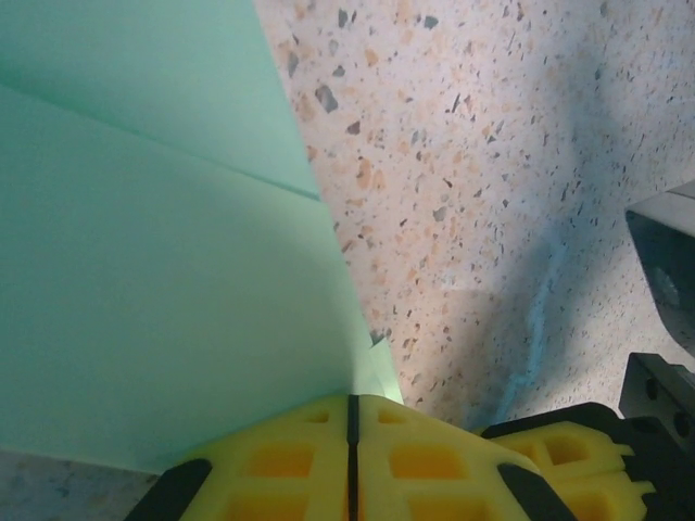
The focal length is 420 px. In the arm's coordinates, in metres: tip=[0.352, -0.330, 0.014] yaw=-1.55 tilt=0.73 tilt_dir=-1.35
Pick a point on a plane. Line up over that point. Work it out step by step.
Plane: at (141, 271)
Spot straight below the gripper: (346, 409)
Error right in the image ≈ -0.036 m
Error up in the image ≈ 0.043 m
Image right, in the arm's axes = (cos(yaw), sin(yaw)) = (cos(-1.55), sin(-1.55)) = (0.021, -1.000)
Image up, in the arm's axes = (-sin(yaw), cos(yaw)) = (1.000, 0.021)
Move = error right × image right + error up × image up = -0.036 × (0.021, -1.000) + 0.043 × (1.000, 0.021) = (0.042, 0.037) m
New position = tip + move = (0.352, -0.330) + (0.042, 0.037) = (0.394, -0.293) m
Distance to move = √(0.042² + 0.037²) = 0.056 m
Lined up to begin with (within 0.02 m)? 0.056 ≥ 0.02, so no
